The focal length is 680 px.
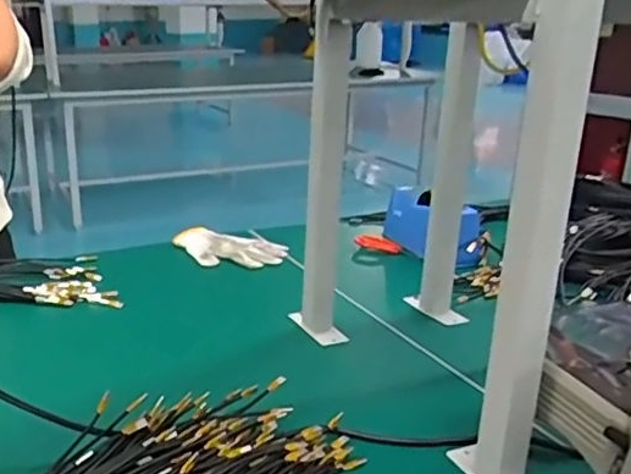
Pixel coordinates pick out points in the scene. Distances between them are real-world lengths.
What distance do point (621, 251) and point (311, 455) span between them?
740mm

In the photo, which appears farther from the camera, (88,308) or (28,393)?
(88,308)

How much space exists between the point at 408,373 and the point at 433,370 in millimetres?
30

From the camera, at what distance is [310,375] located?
82.5 centimetres

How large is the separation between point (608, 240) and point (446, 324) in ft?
1.360

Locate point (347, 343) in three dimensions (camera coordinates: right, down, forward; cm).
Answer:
(3.9, 13.7, 88.0)

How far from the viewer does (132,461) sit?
0.583 metres

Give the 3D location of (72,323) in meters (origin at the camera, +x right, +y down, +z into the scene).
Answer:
(-0.346, 0.123, 0.940)

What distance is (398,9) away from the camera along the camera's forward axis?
0.711 meters

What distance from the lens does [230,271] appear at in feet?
3.757

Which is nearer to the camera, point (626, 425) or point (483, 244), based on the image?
point (626, 425)

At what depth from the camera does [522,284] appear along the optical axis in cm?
57.2

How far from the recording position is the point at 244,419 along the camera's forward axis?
0.656 meters

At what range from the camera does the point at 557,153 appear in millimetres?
519

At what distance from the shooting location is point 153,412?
65.5 cm

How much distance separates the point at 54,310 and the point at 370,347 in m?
0.450

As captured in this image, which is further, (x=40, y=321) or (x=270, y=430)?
(x=40, y=321)

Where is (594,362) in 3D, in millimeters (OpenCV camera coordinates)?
(249, 113, 647)

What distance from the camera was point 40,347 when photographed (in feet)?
2.954

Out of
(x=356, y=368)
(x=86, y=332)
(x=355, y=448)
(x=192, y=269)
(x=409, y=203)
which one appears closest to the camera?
(x=355, y=448)

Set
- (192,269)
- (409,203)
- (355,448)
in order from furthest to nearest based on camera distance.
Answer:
(409,203) > (192,269) > (355,448)

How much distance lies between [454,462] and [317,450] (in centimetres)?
12.8

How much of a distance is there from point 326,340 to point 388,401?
130 mm
